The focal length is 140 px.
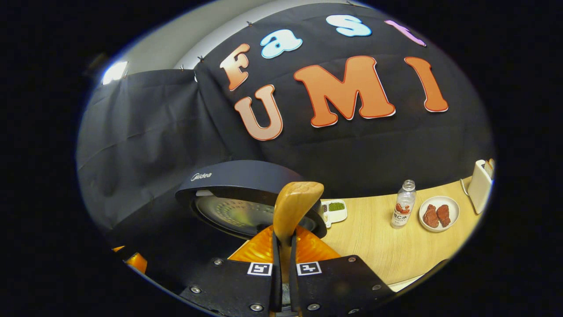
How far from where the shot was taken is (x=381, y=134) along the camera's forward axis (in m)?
0.47

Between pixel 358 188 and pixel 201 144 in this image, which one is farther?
pixel 201 144

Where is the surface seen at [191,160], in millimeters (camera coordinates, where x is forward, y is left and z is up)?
(750, 557, 12)

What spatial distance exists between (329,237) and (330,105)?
586 mm

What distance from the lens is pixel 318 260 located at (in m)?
0.07

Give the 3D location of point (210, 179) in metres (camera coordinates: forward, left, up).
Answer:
(0.128, 0.071, -0.020)

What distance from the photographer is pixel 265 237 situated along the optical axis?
0.346ft

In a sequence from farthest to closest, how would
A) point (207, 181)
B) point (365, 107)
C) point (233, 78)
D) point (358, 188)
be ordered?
point (233, 78) > point (358, 188) > point (365, 107) > point (207, 181)

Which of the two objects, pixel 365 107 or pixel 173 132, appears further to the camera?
pixel 173 132

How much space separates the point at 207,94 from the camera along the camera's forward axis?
2.924ft

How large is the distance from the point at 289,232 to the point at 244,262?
1.99 inches

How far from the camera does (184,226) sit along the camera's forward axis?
578mm

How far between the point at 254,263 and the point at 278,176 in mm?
89

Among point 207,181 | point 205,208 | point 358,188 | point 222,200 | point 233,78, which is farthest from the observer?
point 233,78

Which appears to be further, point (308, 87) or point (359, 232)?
point (308, 87)

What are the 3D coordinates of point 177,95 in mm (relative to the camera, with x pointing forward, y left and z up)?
(729, 786, 565)

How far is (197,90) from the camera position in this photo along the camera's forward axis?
90.6 cm

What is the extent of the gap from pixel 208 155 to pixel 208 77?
725mm

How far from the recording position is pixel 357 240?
354mm

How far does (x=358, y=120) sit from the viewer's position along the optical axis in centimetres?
49.6

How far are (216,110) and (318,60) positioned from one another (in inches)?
31.93

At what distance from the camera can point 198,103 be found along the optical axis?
892mm

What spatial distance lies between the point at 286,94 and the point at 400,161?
24.83 inches
